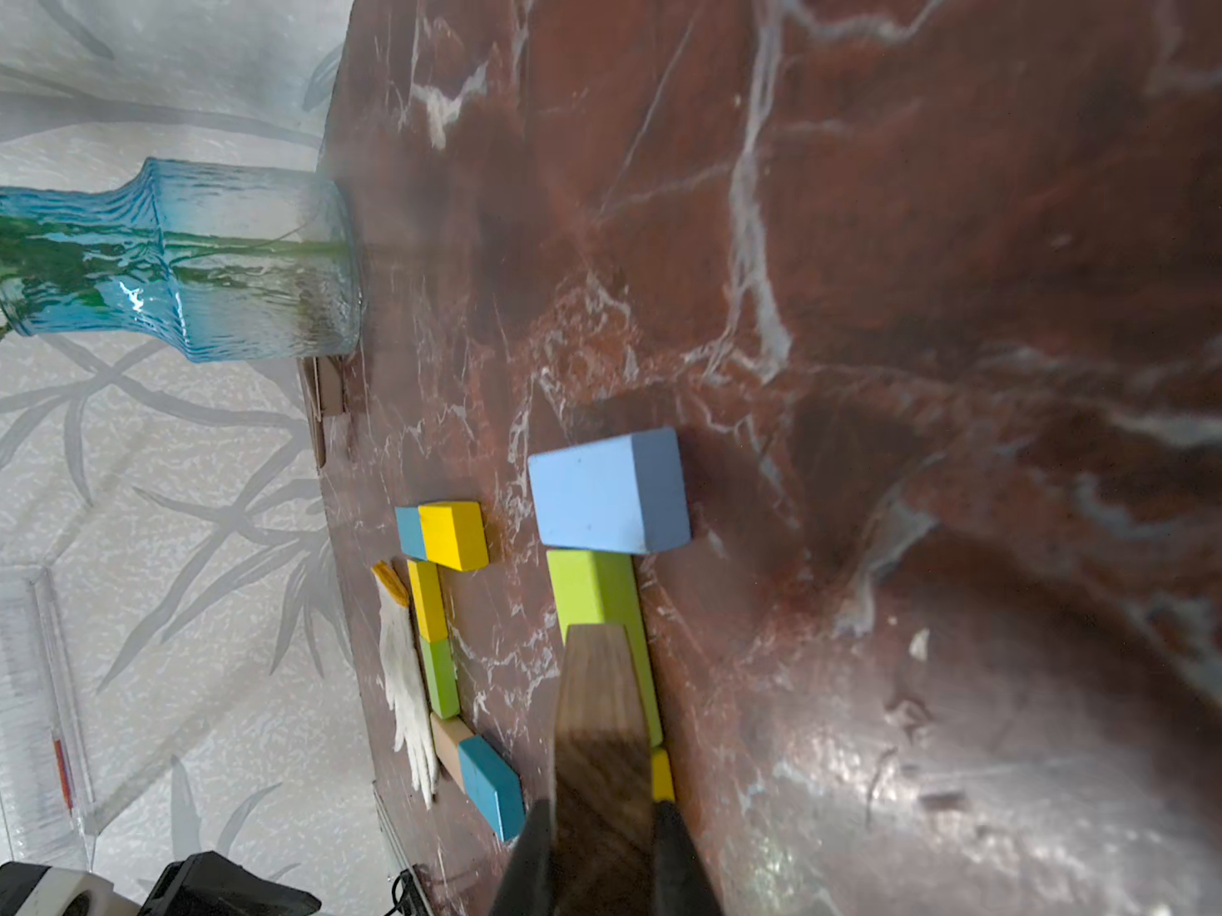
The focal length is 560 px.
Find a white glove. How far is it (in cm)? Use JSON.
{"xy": [398, 660], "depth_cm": 48.3}
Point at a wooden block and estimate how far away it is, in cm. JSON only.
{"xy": [598, 733], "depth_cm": 8.2}
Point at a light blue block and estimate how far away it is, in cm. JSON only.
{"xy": [404, 511], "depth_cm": 35.0}
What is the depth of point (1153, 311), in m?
0.07
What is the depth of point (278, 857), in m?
0.86
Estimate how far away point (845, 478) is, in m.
0.11
